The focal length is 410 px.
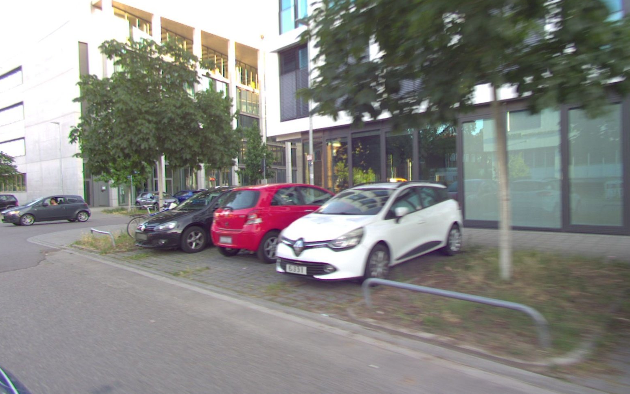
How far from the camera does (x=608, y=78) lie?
161 inches

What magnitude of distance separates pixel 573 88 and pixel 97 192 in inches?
1573

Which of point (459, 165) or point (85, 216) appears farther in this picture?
point (85, 216)

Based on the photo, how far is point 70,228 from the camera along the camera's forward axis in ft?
68.4

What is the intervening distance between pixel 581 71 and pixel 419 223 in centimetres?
311

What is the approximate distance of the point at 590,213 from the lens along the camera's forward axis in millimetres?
9237

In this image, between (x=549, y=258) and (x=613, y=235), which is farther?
(x=613, y=235)

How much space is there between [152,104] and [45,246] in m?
5.71

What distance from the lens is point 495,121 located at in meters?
5.15

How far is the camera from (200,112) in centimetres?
1208

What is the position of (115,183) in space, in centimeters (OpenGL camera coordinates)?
(-1504, 99, -3140)

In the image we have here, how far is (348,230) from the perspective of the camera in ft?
18.7

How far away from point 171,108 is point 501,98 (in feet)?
30.3

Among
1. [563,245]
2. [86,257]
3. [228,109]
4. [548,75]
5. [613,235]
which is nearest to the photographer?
[548,75]

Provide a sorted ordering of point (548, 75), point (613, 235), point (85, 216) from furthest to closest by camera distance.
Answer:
point (85, 216) > point (613, 235) > point (548, 75)

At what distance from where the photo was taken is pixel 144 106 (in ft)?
37.3

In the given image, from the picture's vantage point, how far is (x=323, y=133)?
49.9ft

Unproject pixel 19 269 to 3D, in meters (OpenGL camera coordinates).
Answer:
(-6.14, -1.47, -8.81)

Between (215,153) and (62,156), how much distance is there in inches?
1193

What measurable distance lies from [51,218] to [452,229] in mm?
21724

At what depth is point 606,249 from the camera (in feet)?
23.8

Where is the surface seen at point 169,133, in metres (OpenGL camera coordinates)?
(-4.12, 1.77, -11.69)

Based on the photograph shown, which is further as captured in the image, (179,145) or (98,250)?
(179,145)
